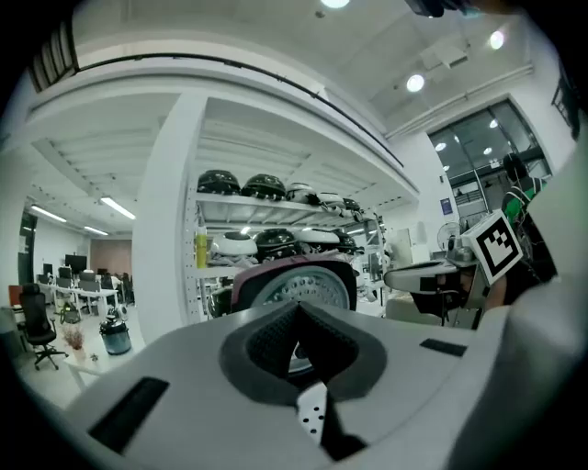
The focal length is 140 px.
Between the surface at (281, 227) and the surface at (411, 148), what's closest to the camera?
The surface at (281, 227)
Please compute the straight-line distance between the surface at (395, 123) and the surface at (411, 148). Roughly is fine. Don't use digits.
One hundred six centimetres
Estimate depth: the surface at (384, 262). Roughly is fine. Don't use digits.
One hundred fifty-five centimetres
